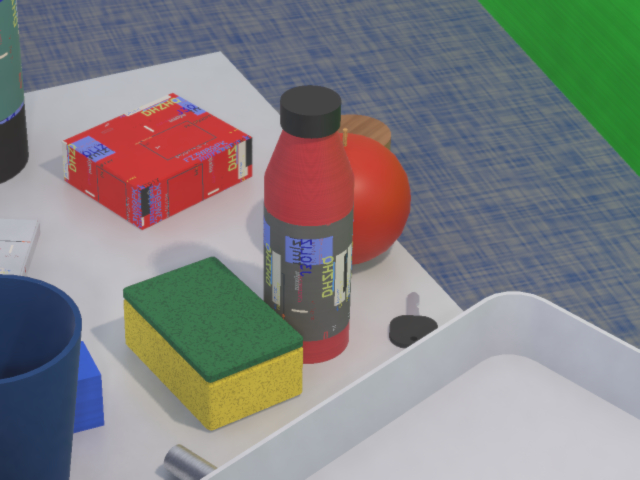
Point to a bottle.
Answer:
[310, 223]

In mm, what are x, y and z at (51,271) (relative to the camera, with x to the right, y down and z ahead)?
(-150, 18, 1012)

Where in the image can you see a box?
(157, 160)

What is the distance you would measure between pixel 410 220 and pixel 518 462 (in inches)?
8.86

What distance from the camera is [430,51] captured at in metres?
1.242

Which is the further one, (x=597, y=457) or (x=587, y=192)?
(x=587, y=192)

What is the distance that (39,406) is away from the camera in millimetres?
786

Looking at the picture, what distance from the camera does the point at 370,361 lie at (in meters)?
0.950

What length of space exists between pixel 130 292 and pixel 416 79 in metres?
0.347

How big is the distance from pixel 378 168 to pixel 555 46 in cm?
60.6

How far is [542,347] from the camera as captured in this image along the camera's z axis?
94.0 centimetres

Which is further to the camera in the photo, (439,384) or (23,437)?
(439,384)

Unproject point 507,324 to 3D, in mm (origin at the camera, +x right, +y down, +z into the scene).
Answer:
(98, 44, 941)

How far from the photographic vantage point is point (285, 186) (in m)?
0.892

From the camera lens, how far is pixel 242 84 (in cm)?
119.4

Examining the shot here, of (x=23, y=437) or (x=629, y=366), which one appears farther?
(x=629, y=366)

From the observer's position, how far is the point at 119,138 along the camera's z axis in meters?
1.077

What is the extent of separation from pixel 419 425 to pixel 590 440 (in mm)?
85

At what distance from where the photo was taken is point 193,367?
890 mm
